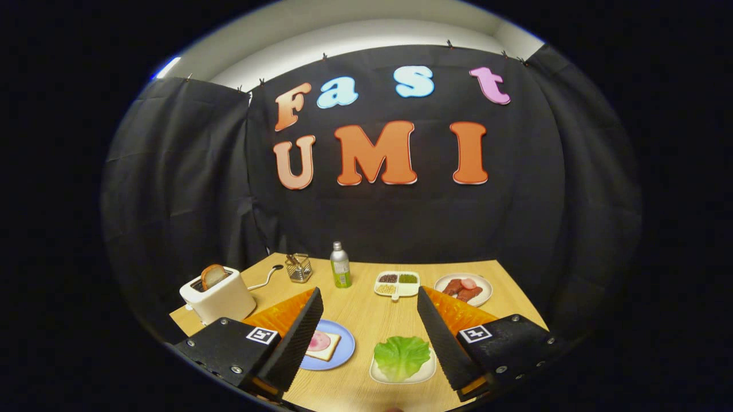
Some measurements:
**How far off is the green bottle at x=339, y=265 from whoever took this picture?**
The range from the camera to the green bottle at x=339, y=265 is 61.5cm.

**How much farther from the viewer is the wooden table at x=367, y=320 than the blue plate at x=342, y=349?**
The range offset of the wooden table at x=367, y=320 beyond the blue plate at x=342, y=349 is 12.6cm.

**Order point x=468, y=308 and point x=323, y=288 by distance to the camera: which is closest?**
Of point x=468, y=308 and point x=323, y=288, the shallower in depth is point x=468, y=308.

